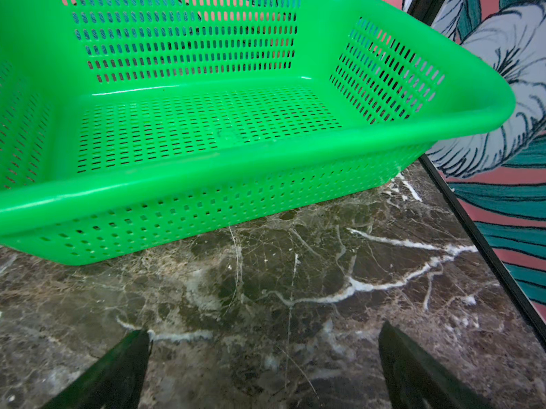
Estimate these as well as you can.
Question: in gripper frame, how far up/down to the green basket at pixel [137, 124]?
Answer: Up by 5.6 centimeters.

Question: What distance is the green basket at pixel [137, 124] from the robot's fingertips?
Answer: 23.4 centimeters.

